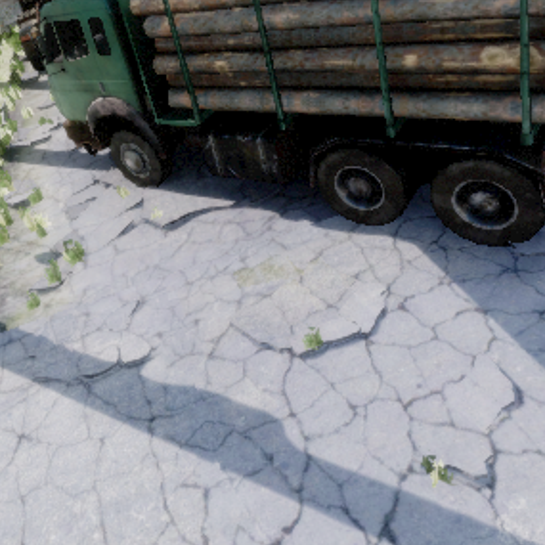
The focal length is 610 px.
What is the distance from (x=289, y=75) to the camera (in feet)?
26.3

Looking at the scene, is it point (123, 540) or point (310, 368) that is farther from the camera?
point (310, 368)

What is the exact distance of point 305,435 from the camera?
663 centimetres

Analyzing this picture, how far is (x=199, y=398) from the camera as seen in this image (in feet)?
23.6

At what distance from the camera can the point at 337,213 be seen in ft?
31.2

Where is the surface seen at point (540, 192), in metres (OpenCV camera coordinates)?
(2.92, -0.98, 7.55)

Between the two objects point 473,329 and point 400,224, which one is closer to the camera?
point 473,329

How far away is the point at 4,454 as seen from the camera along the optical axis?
6.98 m

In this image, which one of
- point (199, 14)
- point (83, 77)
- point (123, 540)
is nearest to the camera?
point (123, 540)

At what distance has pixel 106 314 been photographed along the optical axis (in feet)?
27.9

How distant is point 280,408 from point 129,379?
1.91 metres

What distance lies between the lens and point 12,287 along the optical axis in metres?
9.52

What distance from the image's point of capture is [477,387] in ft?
22.1

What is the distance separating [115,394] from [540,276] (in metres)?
5.09

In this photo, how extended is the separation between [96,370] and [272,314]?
231 cm

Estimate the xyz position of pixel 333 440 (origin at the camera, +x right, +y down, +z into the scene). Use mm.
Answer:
(520, 1574, 6538)

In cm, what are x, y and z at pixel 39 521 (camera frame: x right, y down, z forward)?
(-237, 247, 629)

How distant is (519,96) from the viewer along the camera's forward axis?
6.74 meters

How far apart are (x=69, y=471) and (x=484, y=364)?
174 inches

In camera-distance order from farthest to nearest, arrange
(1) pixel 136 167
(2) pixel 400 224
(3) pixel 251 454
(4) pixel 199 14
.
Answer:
(1) pixel 136 167 > (2) pixel 400 224 > (4) pixel 199 14 > (3) pixel 251 454

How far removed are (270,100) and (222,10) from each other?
4.47ft

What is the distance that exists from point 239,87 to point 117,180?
408 centimetres

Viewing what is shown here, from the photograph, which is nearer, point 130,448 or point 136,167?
point 130,448
